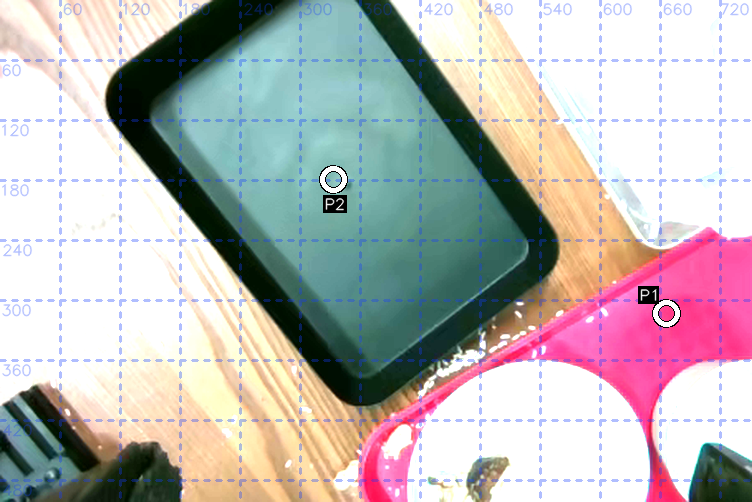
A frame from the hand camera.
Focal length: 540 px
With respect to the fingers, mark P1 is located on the right.
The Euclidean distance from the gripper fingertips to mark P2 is 32.8 cm.
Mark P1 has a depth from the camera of 42.7 cm.
